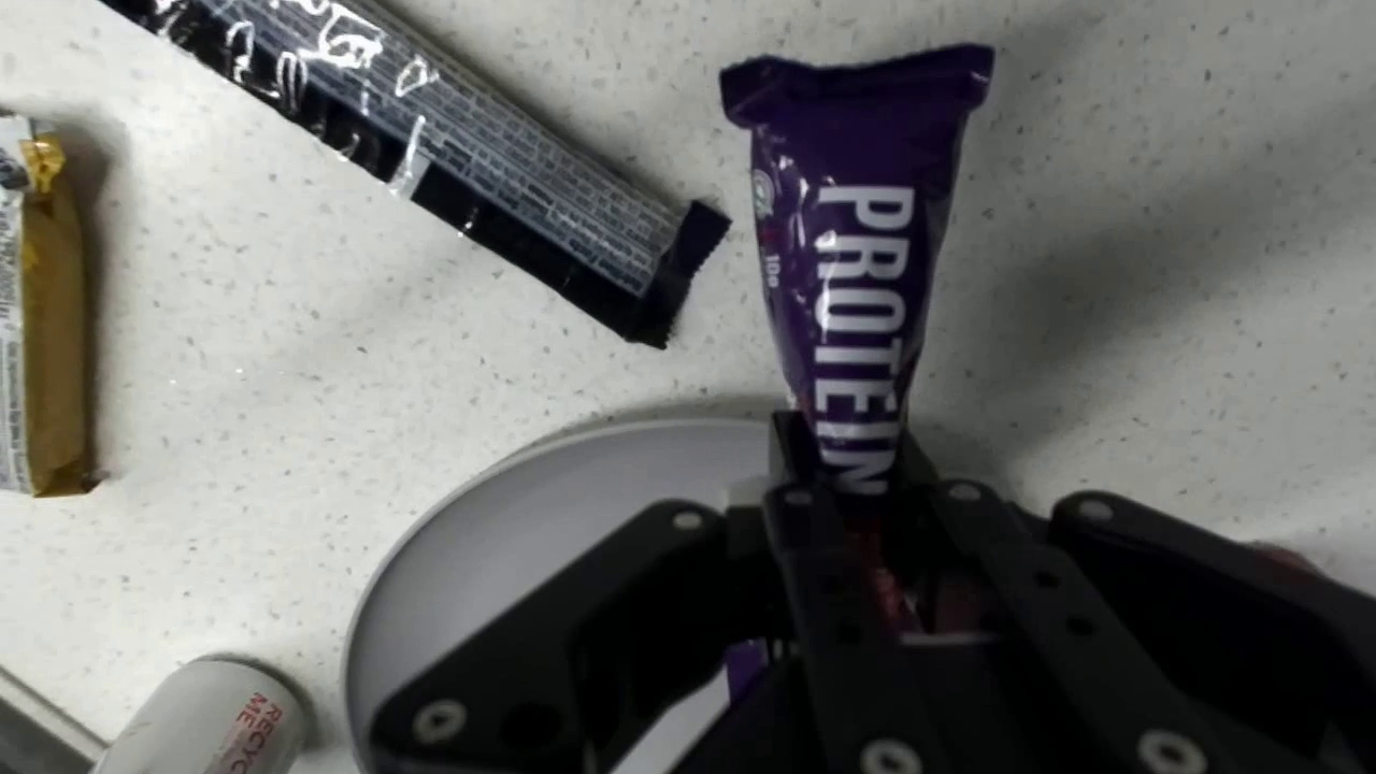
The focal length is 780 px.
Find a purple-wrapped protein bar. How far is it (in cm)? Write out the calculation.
Position in the image: (857, 127)
Opposite edges: (857, 67), (884, 492)
Span in the image = sqrt((884 - 857)^2 + (492 - 67)^2) = 426 px
True span ≈ 7.3 cm
Distance from the camera = focal length * true span / span in the image = 780 * 7.3 / 426 = 13.4 cm
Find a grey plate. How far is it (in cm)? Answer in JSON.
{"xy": [546, 503], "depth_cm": 26.4}
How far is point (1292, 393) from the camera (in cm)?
25.2
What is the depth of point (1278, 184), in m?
0.223
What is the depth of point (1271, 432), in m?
0.258
